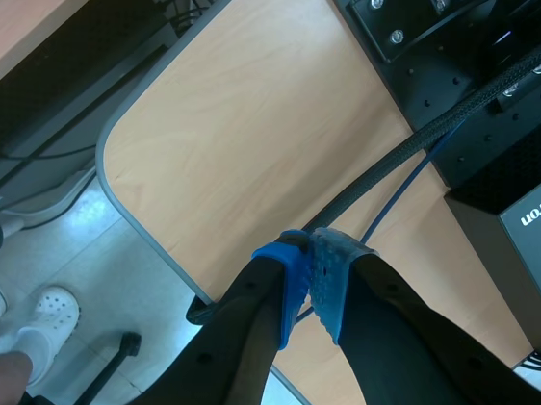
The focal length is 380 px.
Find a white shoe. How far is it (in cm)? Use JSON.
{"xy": [57, 310], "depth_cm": 100.9}
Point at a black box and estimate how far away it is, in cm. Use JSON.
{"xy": [517, 209], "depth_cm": 27.9}
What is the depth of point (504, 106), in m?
0.321
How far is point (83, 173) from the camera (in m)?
0.981
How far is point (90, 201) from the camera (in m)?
1.005
